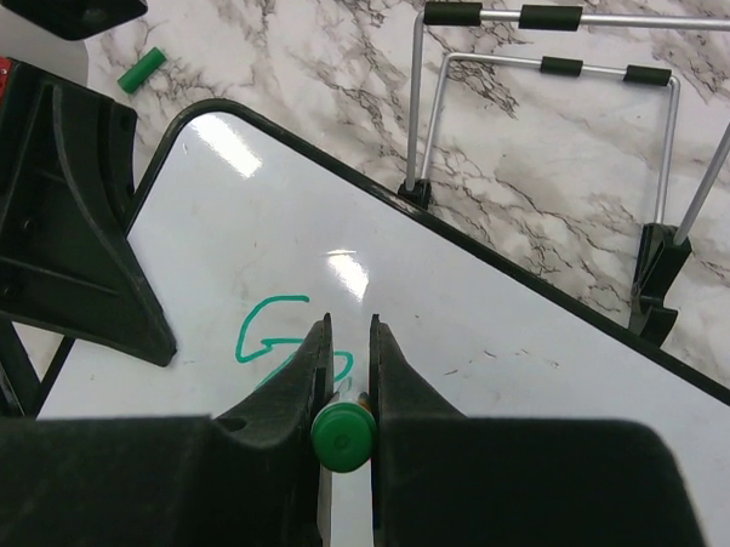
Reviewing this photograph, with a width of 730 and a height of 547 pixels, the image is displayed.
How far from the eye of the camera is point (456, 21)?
220mm

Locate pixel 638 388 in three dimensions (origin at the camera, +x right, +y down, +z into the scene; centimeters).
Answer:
(10.6, 4.5, 18.1)

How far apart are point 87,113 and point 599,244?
283 mm

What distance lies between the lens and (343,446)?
78 mm

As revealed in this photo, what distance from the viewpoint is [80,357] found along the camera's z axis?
0.222 metres

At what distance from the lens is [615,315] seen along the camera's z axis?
0.924 ft

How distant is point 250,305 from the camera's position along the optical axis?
0.206 meters

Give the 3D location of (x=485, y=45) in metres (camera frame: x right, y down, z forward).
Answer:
(0.085, -0.161, 0.332)

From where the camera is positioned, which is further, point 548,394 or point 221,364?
point 221,364

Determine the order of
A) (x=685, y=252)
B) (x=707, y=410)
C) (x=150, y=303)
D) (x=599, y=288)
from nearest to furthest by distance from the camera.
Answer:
(x=707, y=410)
(x=150, y=303)
(x=685, y=252)
(x=599, y=288)

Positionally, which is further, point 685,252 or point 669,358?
point 685,252

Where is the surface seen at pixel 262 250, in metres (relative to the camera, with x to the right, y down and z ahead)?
(-0.044, -0.010, 0.203)

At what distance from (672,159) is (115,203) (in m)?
0.319

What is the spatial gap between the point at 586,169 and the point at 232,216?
0.226 meters

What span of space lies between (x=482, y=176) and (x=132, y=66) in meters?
0.293

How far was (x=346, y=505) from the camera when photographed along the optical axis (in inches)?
8.42

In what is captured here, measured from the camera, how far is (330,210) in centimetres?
19.8

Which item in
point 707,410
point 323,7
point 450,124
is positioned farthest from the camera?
point 323,7

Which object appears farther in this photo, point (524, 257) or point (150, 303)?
point (524, 257)

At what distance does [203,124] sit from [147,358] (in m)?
0.104

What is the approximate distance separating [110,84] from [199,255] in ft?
0.865

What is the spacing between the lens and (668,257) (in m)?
0.244

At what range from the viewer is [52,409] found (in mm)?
225
